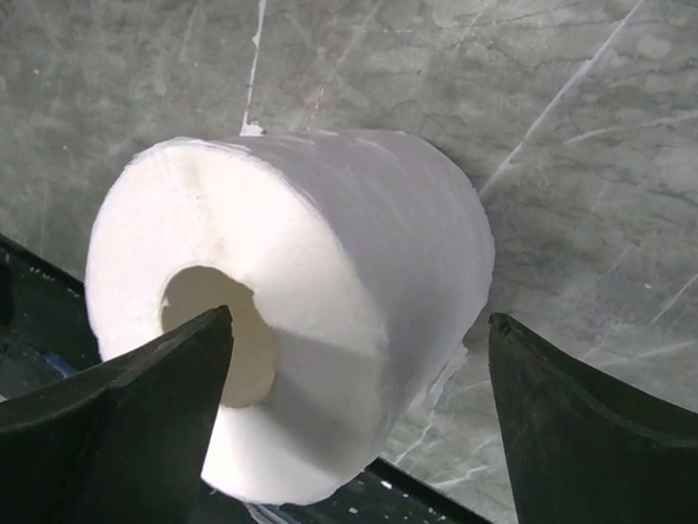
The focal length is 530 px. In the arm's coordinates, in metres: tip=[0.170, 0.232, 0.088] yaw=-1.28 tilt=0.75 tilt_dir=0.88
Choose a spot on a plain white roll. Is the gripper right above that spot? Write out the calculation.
Plain white roll: pixel (315, 229)
Where the gripper would land: (356, 320)
Error right in the picture ≈ 0.003 m
Error up in the picture ≈ 0.030 m
Picture right, in the arm's axes = (cos(yaw), sin(yaw)) = (cos(-1.28), sin(-1.28)) = (0.287, -0.958)
Picture up, in the arm's axes = (-sin(yaw), cos(yaw)) = (0.958, 0.287)
Move = error right × picture right + error up × picture up = 0.003 × (0.287, -0.958) + 0.030 × (0.958, 0.287) = (0.030, 0.006) m
Target = tip + move = (0.170, 0.232) + (0.030, 0.006) = (0.200, 0.238) m
Distance to move = √(0.030² + 0.006²) = 0.031 m
Lined up (within 0.02 m)? 0.031 ≥ 0.02, so no
